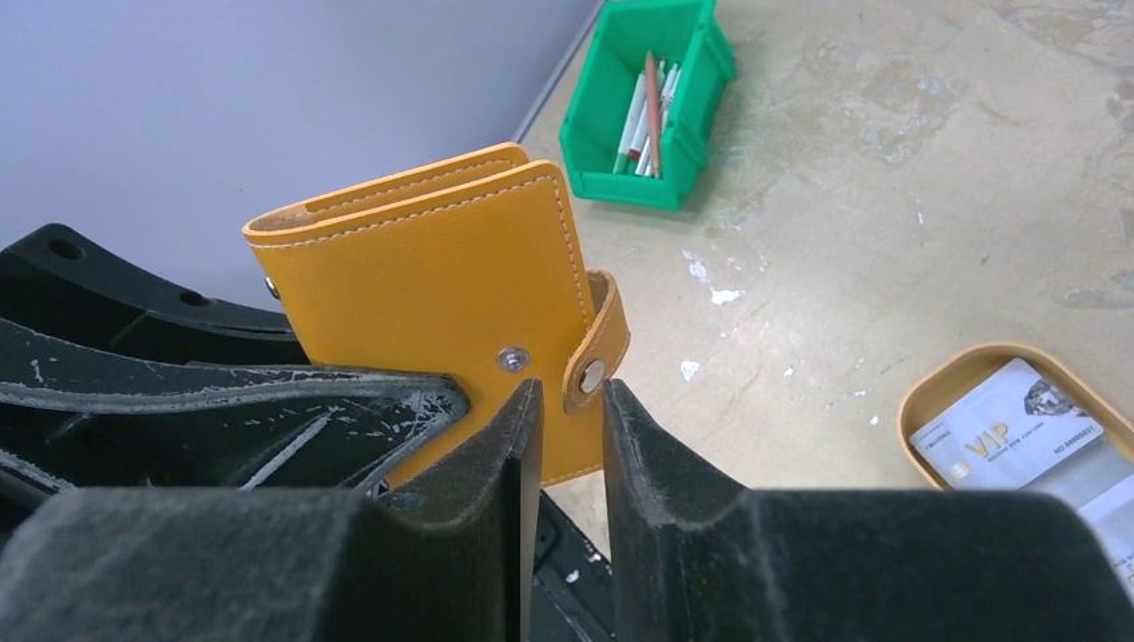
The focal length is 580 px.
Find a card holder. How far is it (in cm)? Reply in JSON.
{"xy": [423, 266], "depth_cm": 14.1}
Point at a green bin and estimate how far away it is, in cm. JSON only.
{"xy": [671, 27], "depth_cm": 53.4}
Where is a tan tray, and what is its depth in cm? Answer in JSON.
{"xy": [978, 361], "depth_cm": 37.7}
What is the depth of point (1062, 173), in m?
0.394
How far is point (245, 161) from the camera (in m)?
0.561
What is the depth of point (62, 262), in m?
0.151
